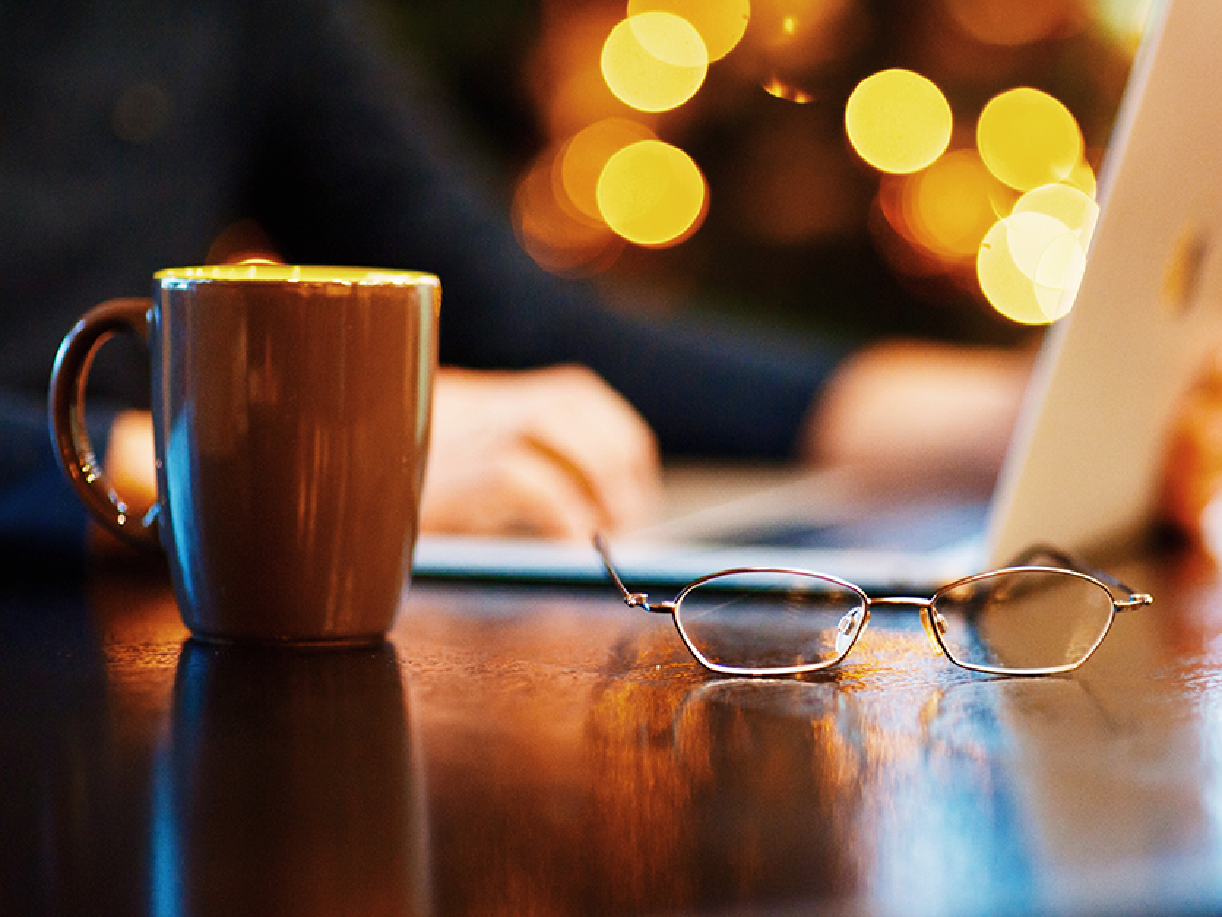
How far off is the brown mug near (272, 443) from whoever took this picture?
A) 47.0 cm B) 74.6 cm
A) 47.0 cm
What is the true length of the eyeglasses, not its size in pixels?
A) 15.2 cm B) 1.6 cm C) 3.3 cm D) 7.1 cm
A) 15.2 cm
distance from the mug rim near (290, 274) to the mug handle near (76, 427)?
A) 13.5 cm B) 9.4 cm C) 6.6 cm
B) 9.4 cm
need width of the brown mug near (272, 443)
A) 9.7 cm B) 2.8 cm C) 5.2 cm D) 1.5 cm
A) 9.7 cm
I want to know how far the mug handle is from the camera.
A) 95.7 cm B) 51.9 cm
B) 51.9 cm
